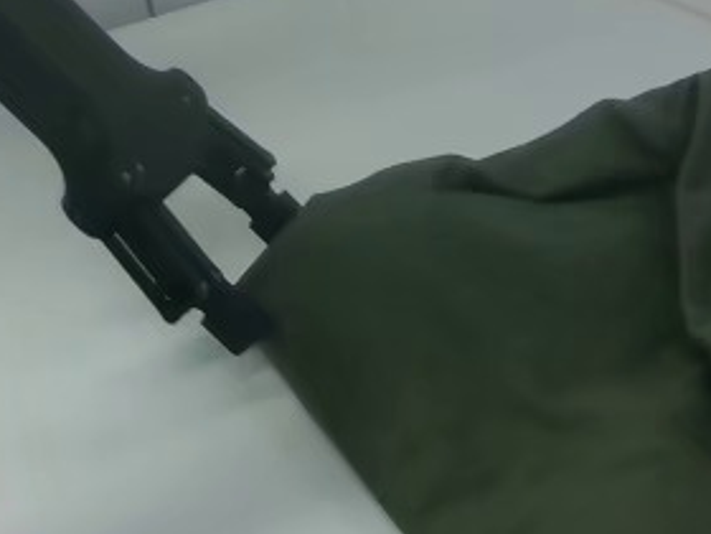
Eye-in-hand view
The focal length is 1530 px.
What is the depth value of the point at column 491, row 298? Roughly 20.4 in.
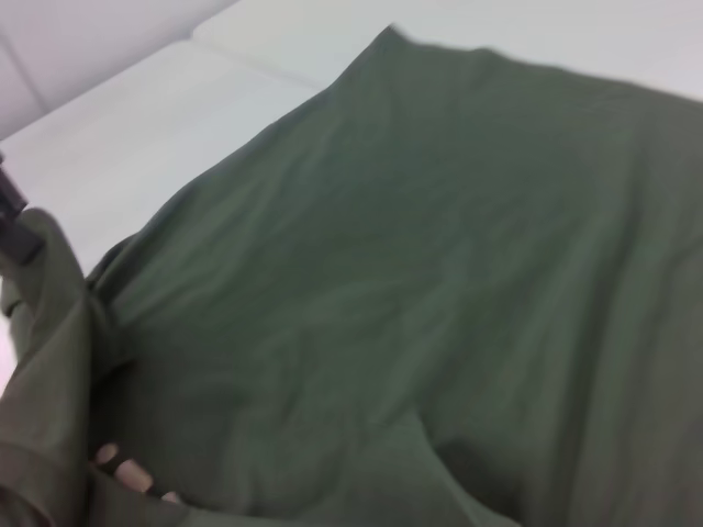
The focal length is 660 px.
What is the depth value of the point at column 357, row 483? Roughly 13.8 in.
